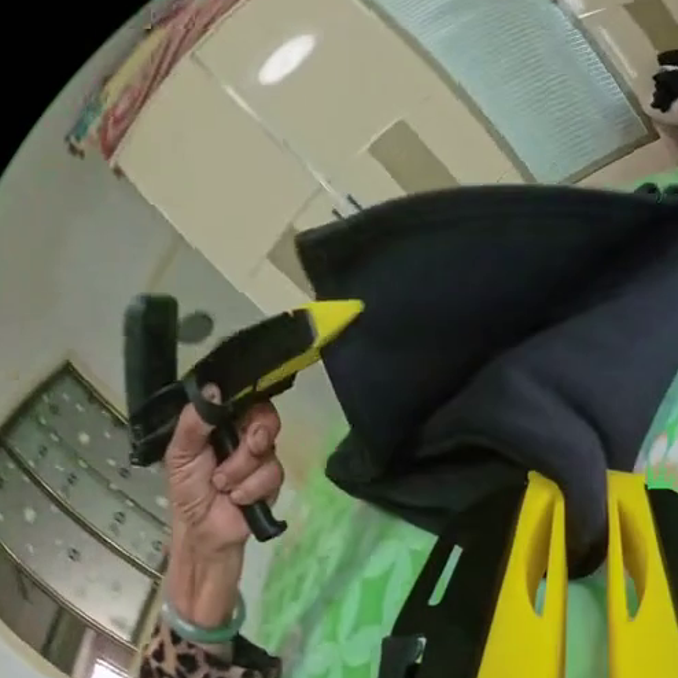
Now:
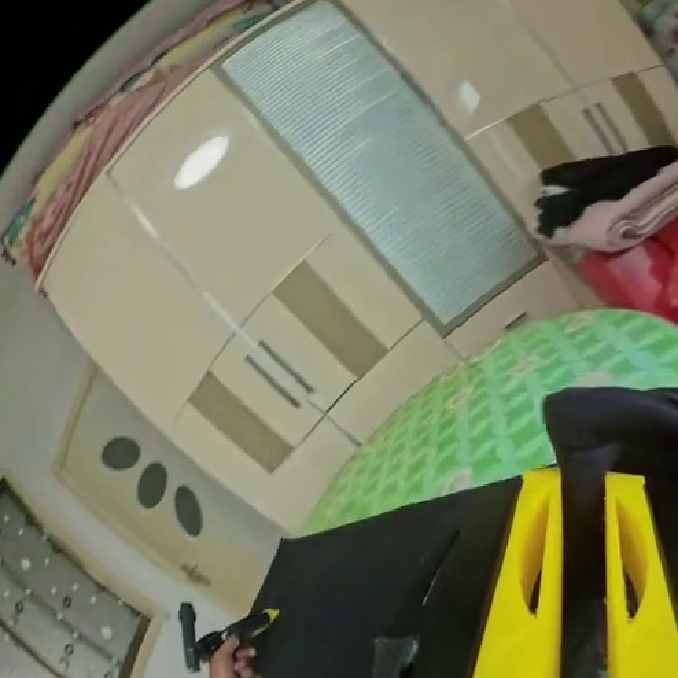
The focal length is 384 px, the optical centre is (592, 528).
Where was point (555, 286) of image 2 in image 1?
[667, 166]
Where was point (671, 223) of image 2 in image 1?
out of view
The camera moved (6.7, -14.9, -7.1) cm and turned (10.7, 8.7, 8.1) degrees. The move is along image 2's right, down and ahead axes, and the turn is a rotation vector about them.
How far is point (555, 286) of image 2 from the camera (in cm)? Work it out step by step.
Match in image 1: (667, 166)
Lens distortion: too large to triangulate
Depth by eye ≈ 122.4 cm
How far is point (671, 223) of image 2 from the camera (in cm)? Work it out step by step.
Match in image 1: out of view, so can't triangulate
Depth by eye ≈ 92.3 cm
